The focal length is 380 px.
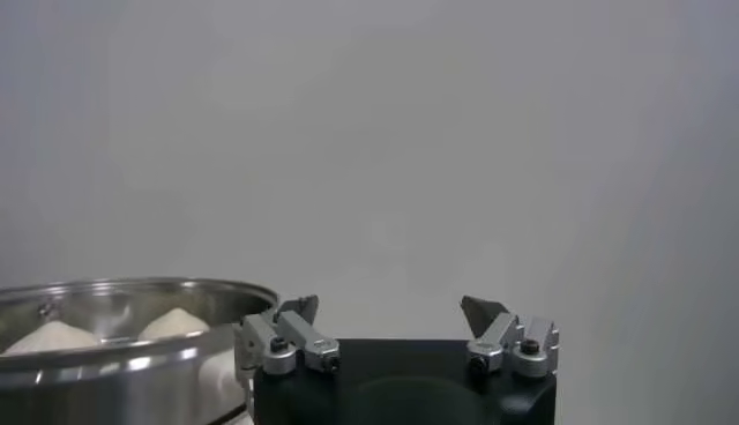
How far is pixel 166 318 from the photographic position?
40.2 cm

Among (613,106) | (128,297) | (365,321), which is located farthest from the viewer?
(365,321)

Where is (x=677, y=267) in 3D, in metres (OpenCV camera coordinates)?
(0.419, 0.073, 0.517)

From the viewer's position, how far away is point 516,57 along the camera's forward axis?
54.5 cm

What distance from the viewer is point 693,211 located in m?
0.511

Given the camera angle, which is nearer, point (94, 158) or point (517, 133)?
point (517, 133)

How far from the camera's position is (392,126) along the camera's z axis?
0.607 meters

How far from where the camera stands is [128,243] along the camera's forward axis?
0.708 meters

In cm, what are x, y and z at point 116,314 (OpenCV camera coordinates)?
(-31.0, 12.1, 45.1)

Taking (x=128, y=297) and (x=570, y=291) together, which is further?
(x=570, y=291)

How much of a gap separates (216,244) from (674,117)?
739mm

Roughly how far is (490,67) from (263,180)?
41.0cm

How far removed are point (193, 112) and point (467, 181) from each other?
0.482 m

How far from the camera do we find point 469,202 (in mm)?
599

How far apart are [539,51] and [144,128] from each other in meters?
0.668

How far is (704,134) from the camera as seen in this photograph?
1.649ft

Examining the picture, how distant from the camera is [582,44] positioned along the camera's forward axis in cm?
52.3

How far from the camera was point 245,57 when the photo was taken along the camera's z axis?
24.69 inches

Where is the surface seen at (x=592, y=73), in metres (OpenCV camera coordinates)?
(0.306, -0.196, 0.524)

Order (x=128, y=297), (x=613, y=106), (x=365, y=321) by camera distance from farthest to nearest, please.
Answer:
(x=365, y=321) > (x=613, y=106) > (x=128, y=297)

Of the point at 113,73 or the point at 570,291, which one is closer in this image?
the point at 570,291

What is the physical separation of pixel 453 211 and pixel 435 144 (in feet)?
0.360

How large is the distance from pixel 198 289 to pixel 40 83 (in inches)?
21.96
